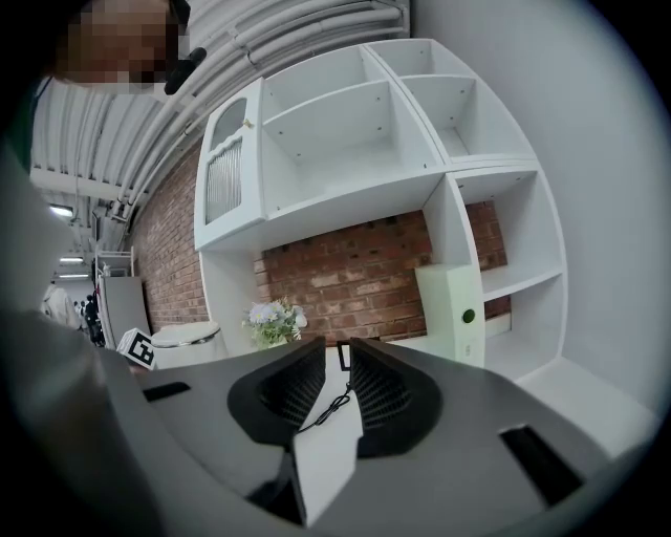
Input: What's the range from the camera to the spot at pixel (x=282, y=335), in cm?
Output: About 43.3cm
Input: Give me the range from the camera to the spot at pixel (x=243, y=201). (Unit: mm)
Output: About 351mm
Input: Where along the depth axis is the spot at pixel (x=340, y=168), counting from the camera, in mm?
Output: About 564mm
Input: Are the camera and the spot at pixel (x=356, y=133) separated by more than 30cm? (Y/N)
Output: Y
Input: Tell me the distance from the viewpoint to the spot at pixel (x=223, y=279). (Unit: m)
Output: About 0.493m
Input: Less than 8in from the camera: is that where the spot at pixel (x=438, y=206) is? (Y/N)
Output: N
